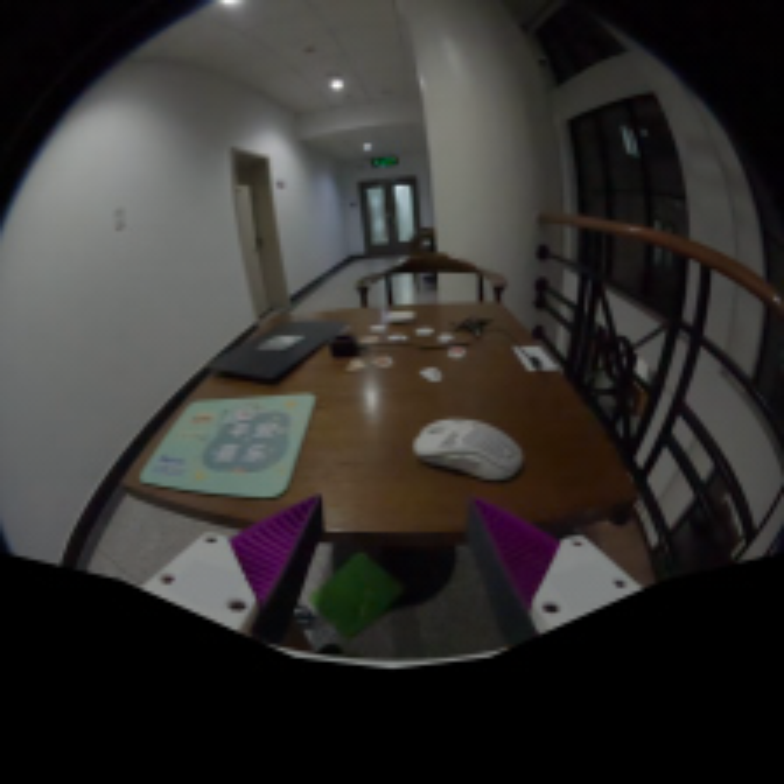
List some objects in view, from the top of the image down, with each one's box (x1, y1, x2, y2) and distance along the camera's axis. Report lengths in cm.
wooden chair: [357, 252, 508, 308], 140.5 cm
black laptop: [210, 322, 346, 385], 62.1 cm
small black box: [329, 336, 360, 357], 59.4 cm
light green mouse pad: [140, 396, 315, 497], 38.5 cm
white computer mouse: [413, 420, 525, 480], 30.9 cm
green square object: [312, 553, 402, 637], 81.4 cm

